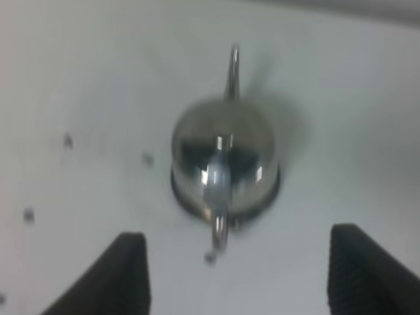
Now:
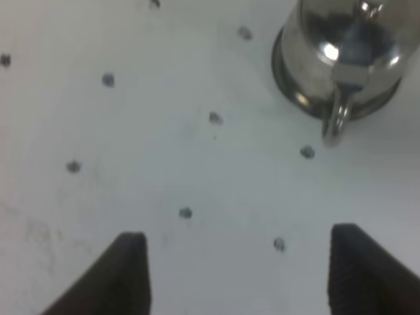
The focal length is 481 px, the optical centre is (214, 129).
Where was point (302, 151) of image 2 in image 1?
[207, 257]
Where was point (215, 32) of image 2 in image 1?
[122, 160]
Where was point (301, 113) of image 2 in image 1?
[200, 223]
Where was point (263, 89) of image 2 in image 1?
[167, 205]
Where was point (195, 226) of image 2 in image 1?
out of view
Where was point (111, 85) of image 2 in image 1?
[31, 219]
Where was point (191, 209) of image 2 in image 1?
out of view
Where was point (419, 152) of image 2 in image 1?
[304, 244]
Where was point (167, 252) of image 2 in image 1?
out of view
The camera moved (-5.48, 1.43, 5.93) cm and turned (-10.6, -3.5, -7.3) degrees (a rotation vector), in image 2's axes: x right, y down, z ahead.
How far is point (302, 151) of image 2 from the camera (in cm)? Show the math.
Match in image 1: (207, 257)
Lens distortion: small
Without the rotation = (207, 257) rotated by (10.6, 3.5, 7.3) degrees = (226, 165)
Parallax in x = 226 - 302 = -76 px
Pixels from centre = 226 - 214 = 12 px
Depth = (focal length * move right - pixels from centre * move ahead) / parallax = (481 * (-5.48) - 12 * 5.93) / (-76) = (-2635.88 - 71.16) / (-76) = -2707.04 / (-76) = 35.6 cm
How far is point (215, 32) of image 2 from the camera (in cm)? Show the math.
Match in image 1: (122, 160)
Lens distortion: small
Without the rotation = (122, 160) rotated by (10.6, 3.5, 7.3) degrees = (154, 61)
Parallax in x = 154 - 215 = -61 px
Pixels from centre = 154 - 214 = -60 px
Depth = (focal length * move right - pixels from centre * move ahead) / parallax = (481 * (-5.48) - (-60) * 5.93) / (-61) = (-2635.88 - (-355.8)) / (-61) = -2280.08 / (-61) = 37.4 cm
